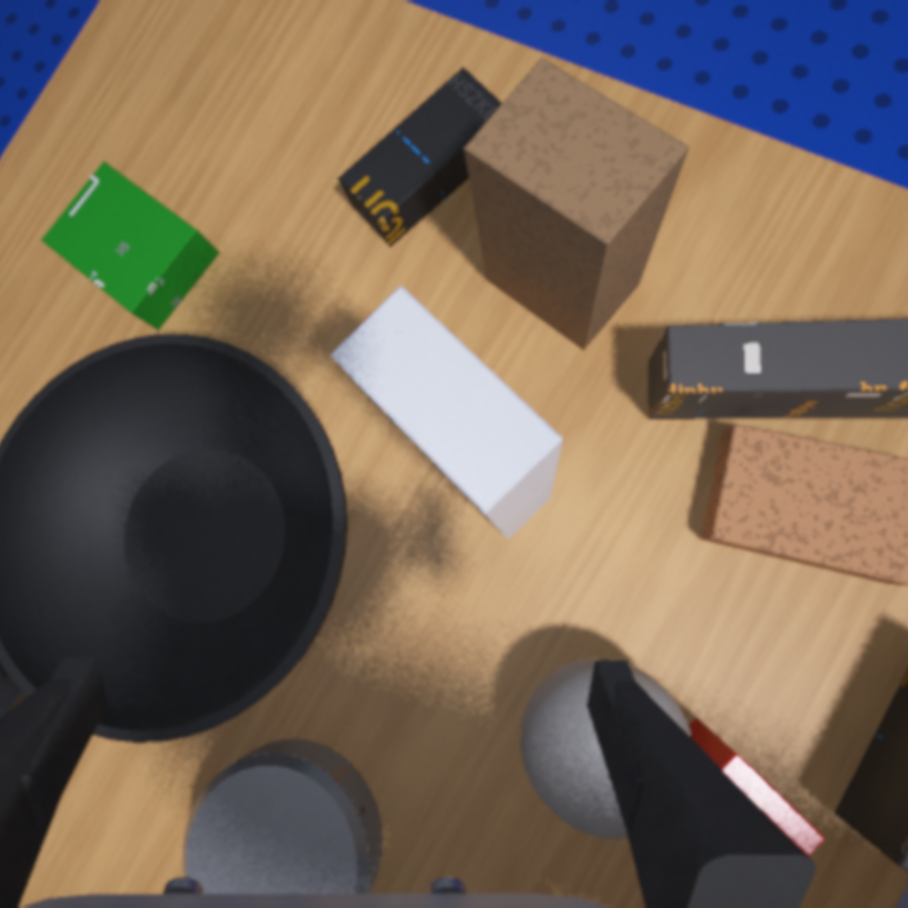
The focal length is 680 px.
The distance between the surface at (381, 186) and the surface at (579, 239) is 0.14 m.
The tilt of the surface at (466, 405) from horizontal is 0 deg.
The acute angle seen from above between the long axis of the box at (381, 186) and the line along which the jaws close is 40 deg.
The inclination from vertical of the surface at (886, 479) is 90 deg.
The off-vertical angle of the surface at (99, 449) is 47 deg.
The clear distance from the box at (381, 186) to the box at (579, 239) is 0.04 m.
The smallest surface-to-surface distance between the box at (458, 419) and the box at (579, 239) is 0.06 m.
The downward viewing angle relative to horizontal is 78 deg.
